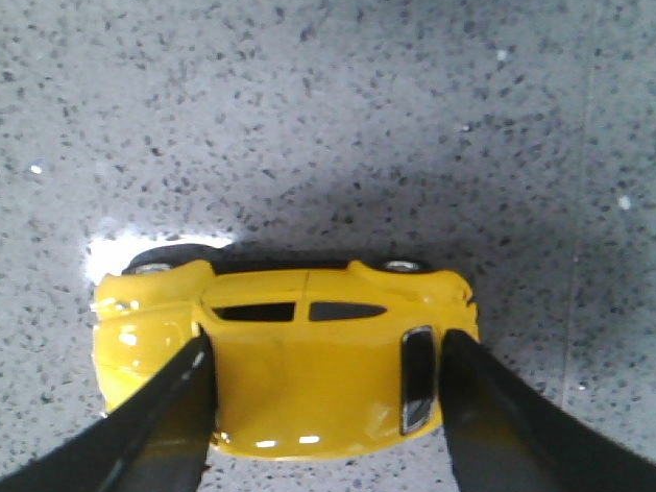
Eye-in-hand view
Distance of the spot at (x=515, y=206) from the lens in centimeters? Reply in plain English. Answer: 14.7 cm, roughly.
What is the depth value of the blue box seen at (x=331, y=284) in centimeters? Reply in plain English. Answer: I can't tell, because I don't see any blue box.
